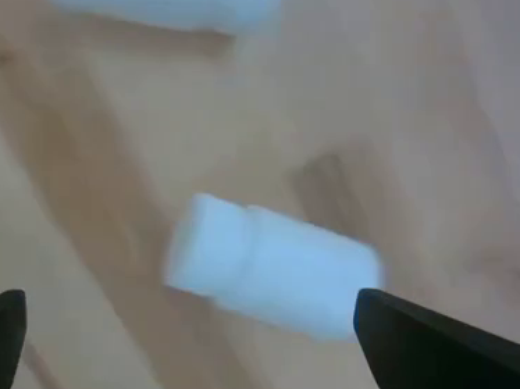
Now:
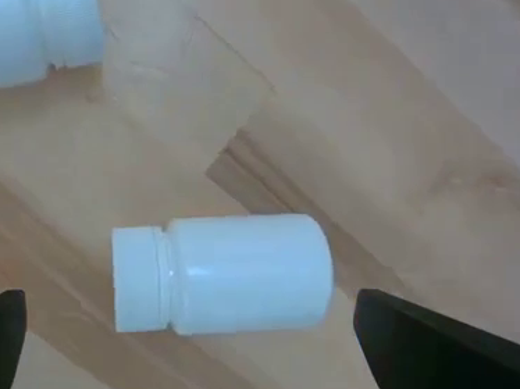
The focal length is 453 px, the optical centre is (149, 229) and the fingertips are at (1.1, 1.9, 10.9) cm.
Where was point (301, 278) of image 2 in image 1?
[340, 298]
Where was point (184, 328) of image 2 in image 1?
[230, 303]
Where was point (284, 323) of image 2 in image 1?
[315, 330]
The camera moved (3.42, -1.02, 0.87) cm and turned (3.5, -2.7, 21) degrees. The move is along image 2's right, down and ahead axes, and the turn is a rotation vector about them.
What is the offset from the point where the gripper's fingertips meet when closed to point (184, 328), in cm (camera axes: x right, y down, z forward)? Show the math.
Match in image 1: (230, 303)
Lens distortion: small
With the camera's turn undone = (230, 303) rotated by (-3.5, 2.7, -21) degrees = (279, 293)
Shift in x = 279 - 184 = 95 px
Pixels from centre = 279 - 149 = 130 px
Depth = (focal length * move right - pixels from centre * move ahead) / shift = (453 * 3.42 - 130 * 0.87) / 95 = (1549.26 - 113.1) / 95 = 1436.16 / 95 = 15.1 cm
Right of the camera = (x - centre x) * depth / focal length = (184 - 149) * 15.1 / 453 = 1.2 cm
Down from the camera = (y - centre y) * depth / focal length = (328 - 229) * 15.1 / 453 = 3.3 cm
From the fingertips = (right, down, depth) - fingertips = (1.2, 3.3, 15.1) - (1.1, 1.9, 10.9) = (0.1, 1.4, 4.2) cm
If I closed now, would that point be between the fingertips? no
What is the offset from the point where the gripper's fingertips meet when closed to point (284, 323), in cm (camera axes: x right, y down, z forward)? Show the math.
Match in image 1: (315, 330)
Lens distortion: small
With the camera's turn undone = (315, 330) rotated by (-3.5, 2.7, -21) degrees = (373, 288)
Shift in x = 373 - 284 = 89 px
Pixels from centre = 373 - 149 = 224 px
Depth = (focal length * move right - pixels from centre * move ahead) / shift = (453 * 3.42 - 224 * 0.87) / 89 = (1549.26 - 194.88) / 89 = 1354.38 / 89 = 15.2 cm
Right of the camera = (x - centre x) * depth / focal length = (284 - 149) * 15.2 / 453 = 4.5 cm
Down from the camera = (y - centre y) * depth / focal length = (323 - 229) * 15.2 / 453 = 3.2 cm
From the fingertips = (right, down, depth) - fingertips = (4.5, 3.2, 15.2) - (1.1, 1.9, 10.9) = (3.4, 1.3, 4.3) cm
If I closed now, would that point be between the fingertips? no
